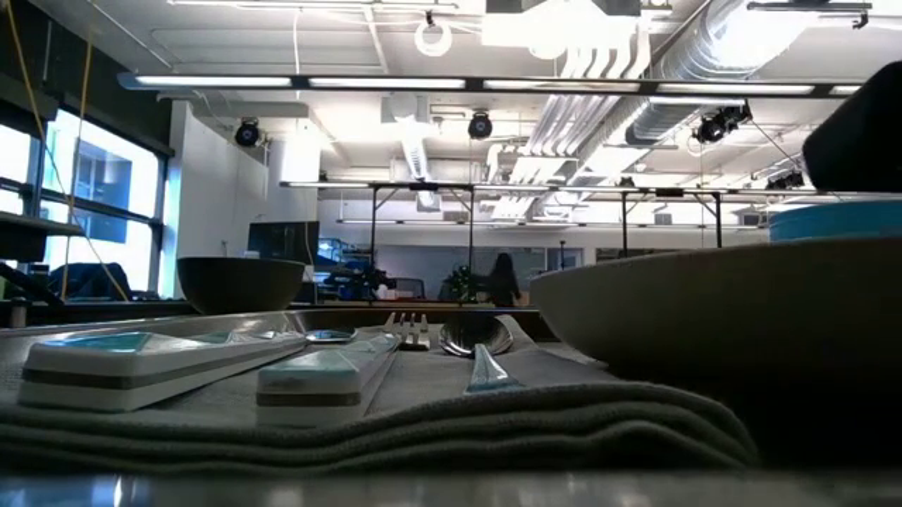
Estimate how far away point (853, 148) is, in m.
0.14
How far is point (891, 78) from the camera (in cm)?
13.8
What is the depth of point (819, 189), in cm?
16.4
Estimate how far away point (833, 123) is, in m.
0.15
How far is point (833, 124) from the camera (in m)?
0.15
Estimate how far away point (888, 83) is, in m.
0.14
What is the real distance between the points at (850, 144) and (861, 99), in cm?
1.3
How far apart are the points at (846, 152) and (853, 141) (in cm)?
0.4
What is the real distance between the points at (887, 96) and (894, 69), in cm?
1.1
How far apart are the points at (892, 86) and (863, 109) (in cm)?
1.1
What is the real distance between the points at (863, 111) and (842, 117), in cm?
0.9
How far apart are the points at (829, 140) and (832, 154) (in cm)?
0.5
